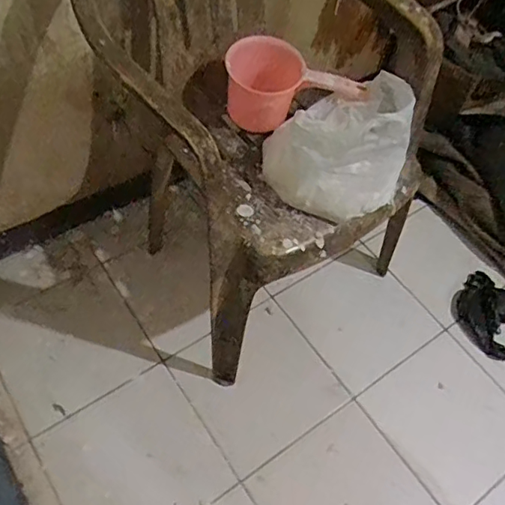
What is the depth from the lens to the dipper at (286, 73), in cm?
93.8
